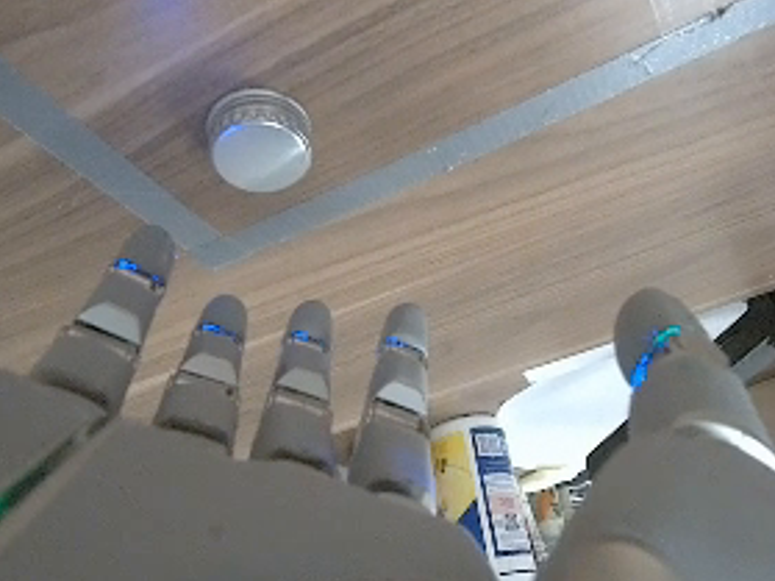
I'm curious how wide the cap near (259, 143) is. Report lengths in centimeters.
Approximately 3.7 centimeters
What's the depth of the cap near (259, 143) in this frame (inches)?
Approximately 8.9 inches
